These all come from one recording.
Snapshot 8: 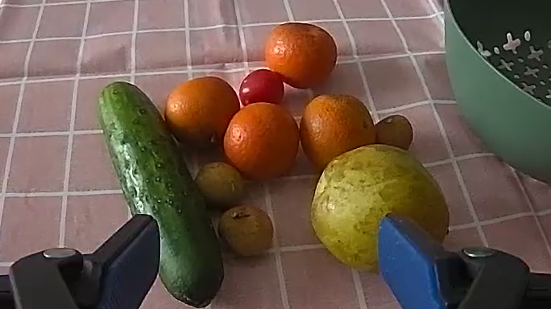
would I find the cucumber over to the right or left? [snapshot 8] Left
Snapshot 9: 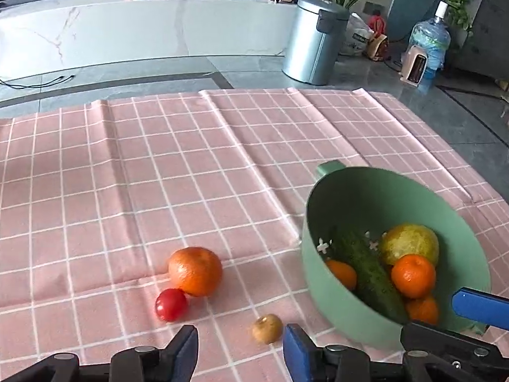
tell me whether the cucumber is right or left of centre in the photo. Right
